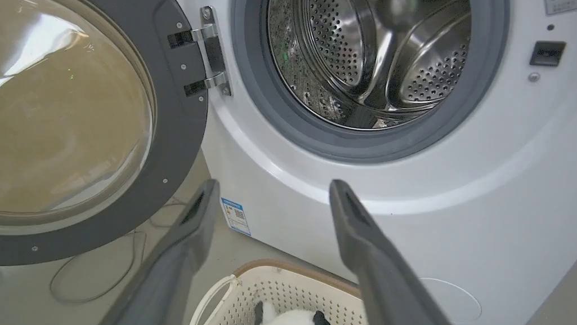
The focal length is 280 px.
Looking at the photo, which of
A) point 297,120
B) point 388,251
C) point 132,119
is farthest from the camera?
point 297,120

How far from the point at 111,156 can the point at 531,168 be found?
512mm

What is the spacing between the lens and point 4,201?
318 millimetres

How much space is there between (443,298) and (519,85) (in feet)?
1.143

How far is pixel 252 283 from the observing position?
1.621ft

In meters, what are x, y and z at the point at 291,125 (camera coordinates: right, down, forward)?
(0.003, -0.061, 0.464)

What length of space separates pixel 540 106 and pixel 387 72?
0.457 metres

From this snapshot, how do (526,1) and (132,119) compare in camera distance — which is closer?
(526,1)

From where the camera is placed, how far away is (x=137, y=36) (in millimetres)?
350

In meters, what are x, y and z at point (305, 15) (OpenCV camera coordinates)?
(0.042, -0.380, 0.730)

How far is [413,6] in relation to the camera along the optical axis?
60.7 centimetres

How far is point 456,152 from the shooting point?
34.5 centimetres

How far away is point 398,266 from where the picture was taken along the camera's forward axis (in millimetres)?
74

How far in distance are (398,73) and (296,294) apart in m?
0.553

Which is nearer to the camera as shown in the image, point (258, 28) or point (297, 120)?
point (258, 28)

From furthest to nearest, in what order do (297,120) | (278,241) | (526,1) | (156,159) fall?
(278,241), (297,120), (156,159), (526,1)

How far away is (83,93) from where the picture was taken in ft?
1.084

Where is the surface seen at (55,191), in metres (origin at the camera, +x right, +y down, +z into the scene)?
(-0.321, 0.039, 0.350)

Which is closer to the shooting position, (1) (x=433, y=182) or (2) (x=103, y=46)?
(2) (x=103, y=46)

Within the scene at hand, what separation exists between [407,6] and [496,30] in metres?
0.411

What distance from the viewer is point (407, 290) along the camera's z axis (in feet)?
0.221

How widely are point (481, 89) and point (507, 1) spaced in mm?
80

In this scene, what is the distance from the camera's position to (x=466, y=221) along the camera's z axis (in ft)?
1.198
